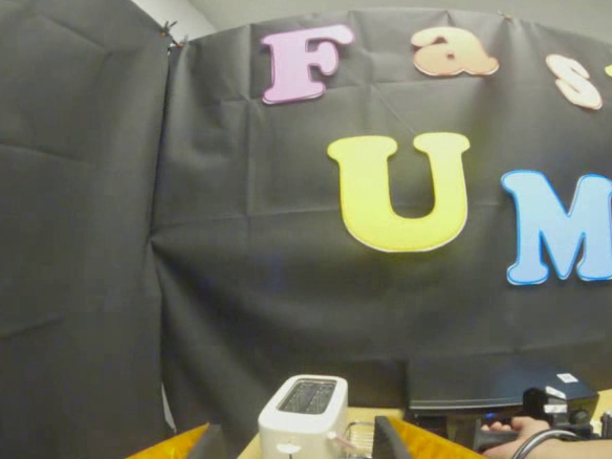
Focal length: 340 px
Estimate the camera's range to the dark electric oven located at <473, 393>.
43.2 centimetres
Depth to the point at <62, 411>, please.
43.1 centimetres
Roughly how far is the white toaster located at <304, 431> from the dark electric oven located at <473, 393> in the actual scene?
28.4 centimetres
distance from the point at <349, 138> to the point at <39, 321>?
83.3 centimetres
does the white toaster located at <304, 431> exceed 60 centimetres in distance from the camera
True or false?
False
Find the distance between the point at <167, 361> and the camera.
79.6 centimetres
Check whether the distance from the camera to the point at <39, 321> exceeds 90 centimetres. True or false?
False
